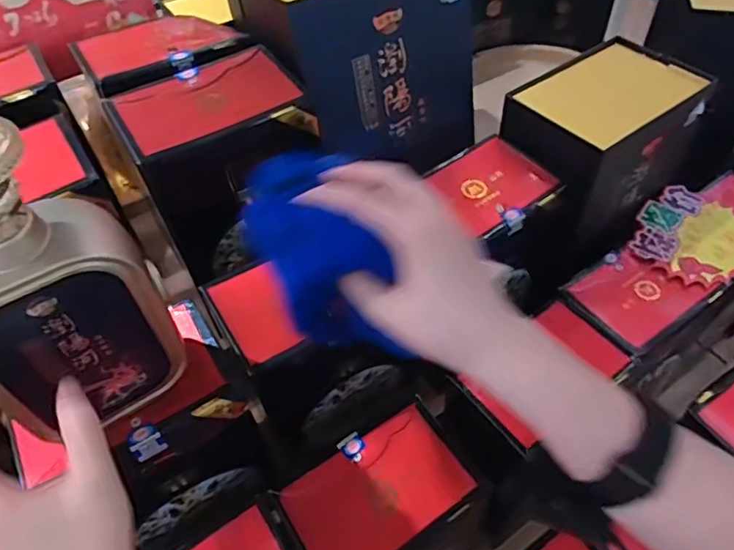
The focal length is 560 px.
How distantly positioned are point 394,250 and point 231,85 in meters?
0.256

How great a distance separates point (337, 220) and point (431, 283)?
6.5cm

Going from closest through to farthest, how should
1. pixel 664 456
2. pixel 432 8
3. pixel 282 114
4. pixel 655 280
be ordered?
1. pixel 664 456
2. pixel 282 114
3. pixel 432 8
4. pixel 655 280

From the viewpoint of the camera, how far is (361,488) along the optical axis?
455 mm

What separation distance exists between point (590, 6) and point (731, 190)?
0.562 m

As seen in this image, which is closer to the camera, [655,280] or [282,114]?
[282,114]

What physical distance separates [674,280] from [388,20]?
385 mm

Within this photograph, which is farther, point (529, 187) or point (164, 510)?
point (529, 187)

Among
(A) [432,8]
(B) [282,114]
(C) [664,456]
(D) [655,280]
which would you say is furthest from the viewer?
(D) [655,280]

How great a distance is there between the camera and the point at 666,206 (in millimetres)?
626

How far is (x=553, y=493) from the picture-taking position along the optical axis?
0.335m

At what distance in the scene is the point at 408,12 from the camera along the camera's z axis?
19.41 inches

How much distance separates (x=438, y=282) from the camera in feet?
1.033

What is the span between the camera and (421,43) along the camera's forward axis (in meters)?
0.518

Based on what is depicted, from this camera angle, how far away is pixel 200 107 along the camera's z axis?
46.3 centimetres

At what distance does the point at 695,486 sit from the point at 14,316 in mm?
373

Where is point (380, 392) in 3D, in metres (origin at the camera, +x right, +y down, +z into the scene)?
(0.014, 0.119, 0.565)

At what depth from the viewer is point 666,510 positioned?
0.992ft

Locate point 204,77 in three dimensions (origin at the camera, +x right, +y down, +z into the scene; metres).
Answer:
(-0.141, -0.173, 0.485)

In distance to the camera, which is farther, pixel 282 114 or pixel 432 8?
pixel 432 8

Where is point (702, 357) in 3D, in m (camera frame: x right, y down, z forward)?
(0.479, 0.117, 0.783)

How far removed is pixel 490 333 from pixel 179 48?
41.2 centimetres

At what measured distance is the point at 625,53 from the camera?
0.588m
